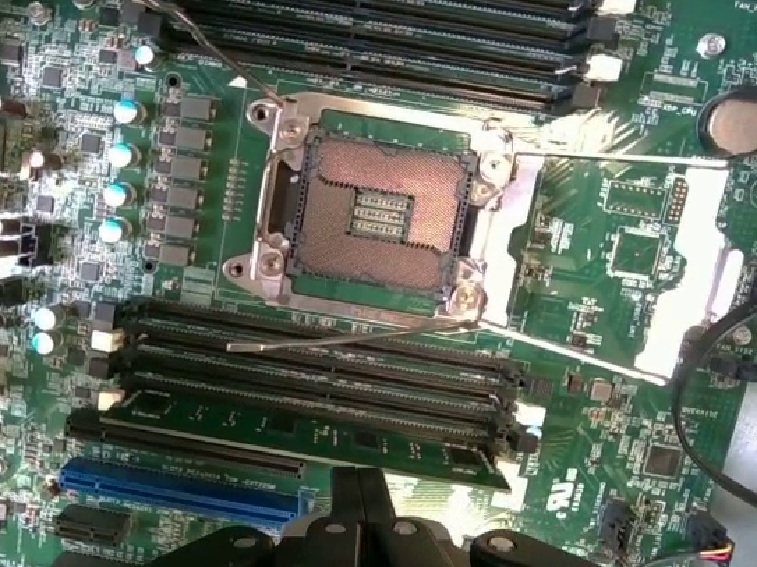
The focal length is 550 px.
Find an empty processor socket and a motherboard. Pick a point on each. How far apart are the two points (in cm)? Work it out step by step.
Empty processor socket: pixel (374, 211), depth ~ 19.6 cm
Motherboard: pixel (590, 282), depth ~ 19.7 cm
Gap in the image plane ~ 8.2 cm
Depth gap = 19.7 - 19.6 = 0.1 cm
Straight-line distance = sqrt(gap in the image plane**2 + depth gap**2) = sqrt(8.2**2 + 0.1**2) = 8.2 cm
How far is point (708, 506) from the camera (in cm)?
20.7
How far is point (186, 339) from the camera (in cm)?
20.1
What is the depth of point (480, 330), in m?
0.20
